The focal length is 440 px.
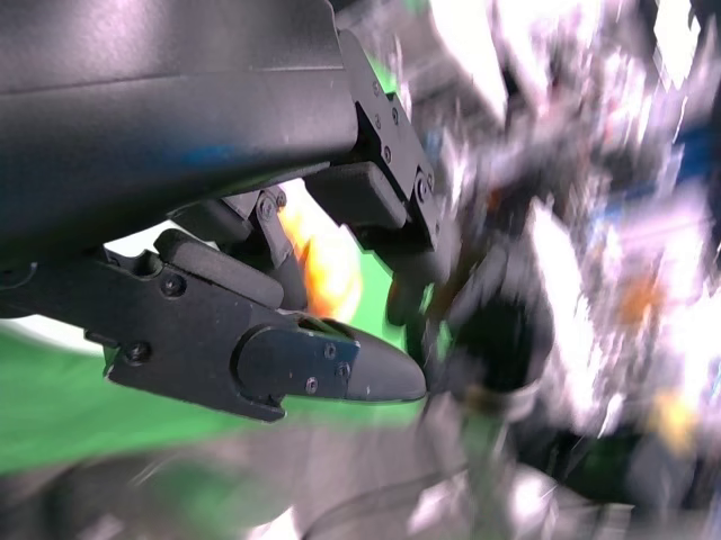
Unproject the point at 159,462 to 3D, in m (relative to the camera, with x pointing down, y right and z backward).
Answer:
(0.222, -0.241, -0.507)

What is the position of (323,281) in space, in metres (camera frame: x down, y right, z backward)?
(0.011, -0.046, -0.463)

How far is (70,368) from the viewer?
0.997 ft

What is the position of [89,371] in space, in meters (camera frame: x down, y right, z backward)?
(0.072, -0.199, -0.313)

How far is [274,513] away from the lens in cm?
42.4

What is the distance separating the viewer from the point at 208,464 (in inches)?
20.01

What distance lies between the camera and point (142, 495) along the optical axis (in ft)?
1.575

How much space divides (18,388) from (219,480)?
0.254 meters

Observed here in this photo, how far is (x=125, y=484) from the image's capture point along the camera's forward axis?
502mm

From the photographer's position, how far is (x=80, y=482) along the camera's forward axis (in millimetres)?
530

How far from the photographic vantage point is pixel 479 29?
1.382 meters

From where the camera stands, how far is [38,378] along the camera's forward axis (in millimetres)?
288

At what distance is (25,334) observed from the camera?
28.7cm
